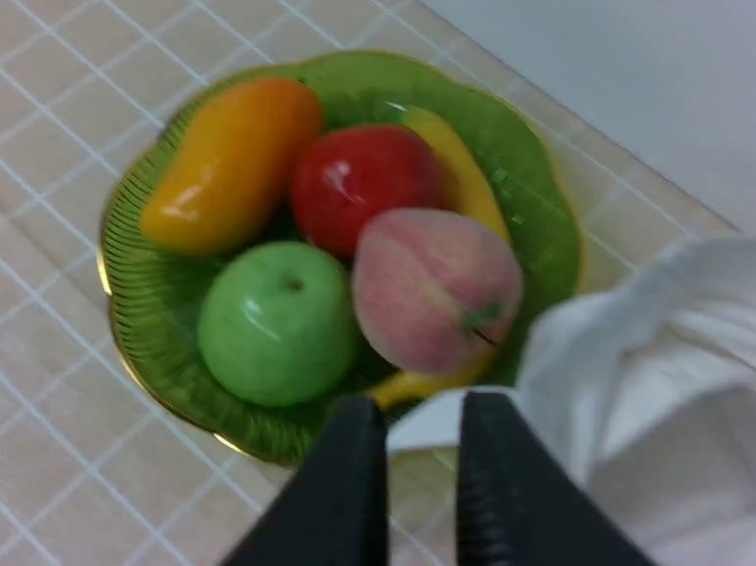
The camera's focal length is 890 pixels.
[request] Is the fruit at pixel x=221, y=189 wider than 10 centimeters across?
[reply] no
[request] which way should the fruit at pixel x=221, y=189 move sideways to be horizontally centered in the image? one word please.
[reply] right
